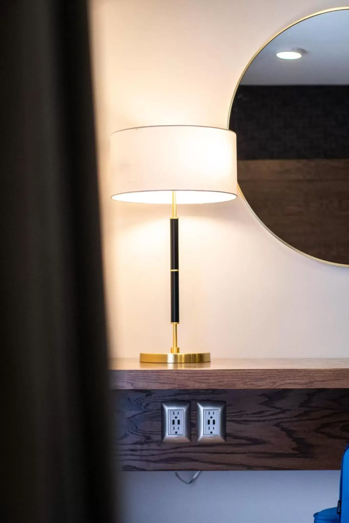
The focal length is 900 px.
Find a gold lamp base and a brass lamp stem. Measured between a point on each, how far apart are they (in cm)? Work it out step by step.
Gold lamp base: pixel (175, 357), depth: about 248.7 cm
Brass lamp stem: pixel (175, 275), depth: about 256.2 cm
Gap across the image: about 22.7 cm
Depth gap = 256.2 - 248.7 = 7.5 cm
Distance = sqrt(gap across the image^2 + depth gap^2) = sqrt(22.7^2 + 7.5^2) = 23.9 cm
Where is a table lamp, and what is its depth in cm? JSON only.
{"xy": [173, 184], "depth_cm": 237.9}
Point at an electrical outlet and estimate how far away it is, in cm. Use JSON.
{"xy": [176, 421], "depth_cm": 254.7}
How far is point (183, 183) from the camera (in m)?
2.38
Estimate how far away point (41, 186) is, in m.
1.18
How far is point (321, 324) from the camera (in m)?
2.75
